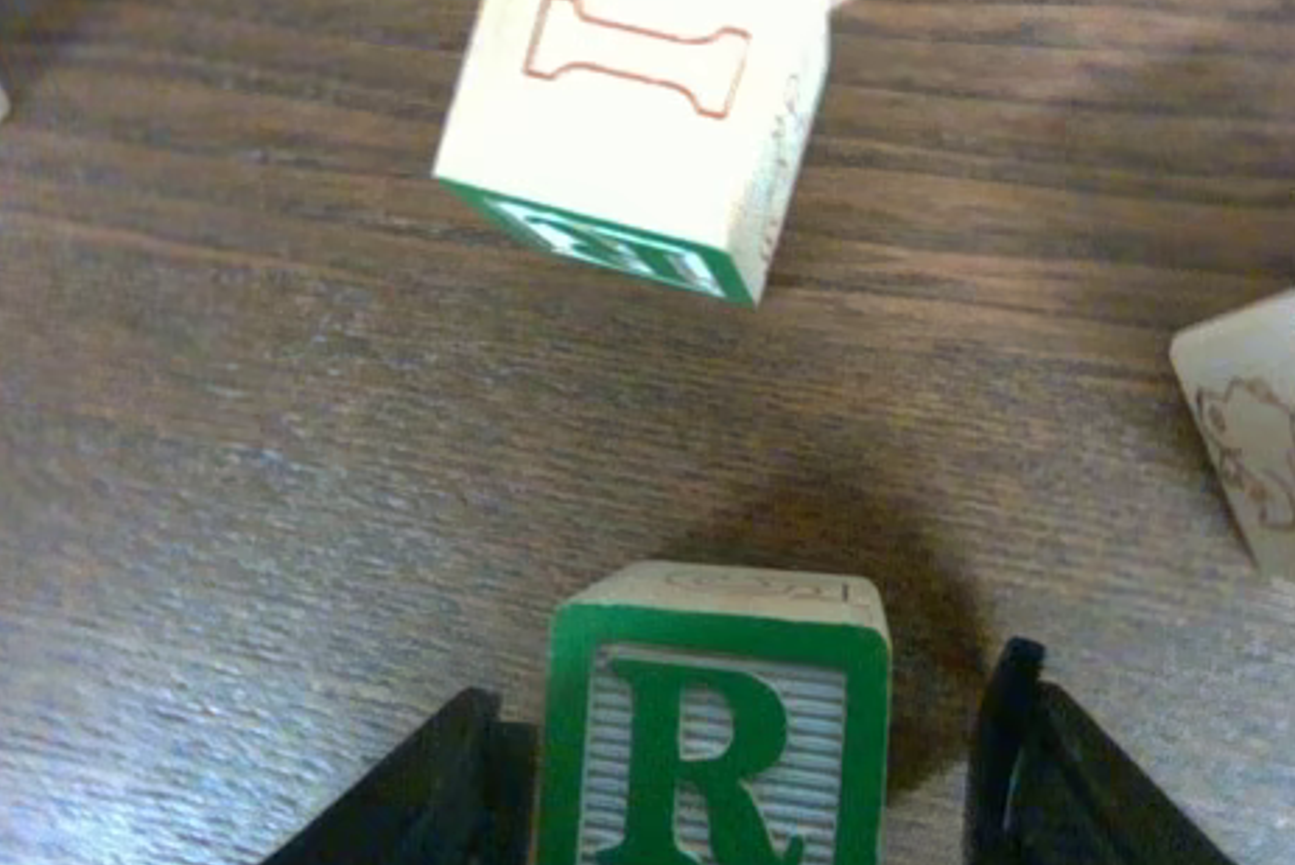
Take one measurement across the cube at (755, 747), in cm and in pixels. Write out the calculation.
Actual span ~ 2.9 cm
Opposite edges: (546, 736), (884, 755)
Apparent span = sqrt((884 - 546)**2 + (755 - 736)**2) = 339 px
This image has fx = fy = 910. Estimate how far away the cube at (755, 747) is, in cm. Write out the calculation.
Depth = focal length * actual span / apparent span = 910 * 2.9 / 339 = 7.8 cm
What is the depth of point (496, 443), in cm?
11.6
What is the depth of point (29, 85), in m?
0.129
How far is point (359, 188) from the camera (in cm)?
12.0
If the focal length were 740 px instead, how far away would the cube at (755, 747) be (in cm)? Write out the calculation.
Depth = focal length * actual span / apparent span = 740 * 2.9 / 339 = 6.3 cm
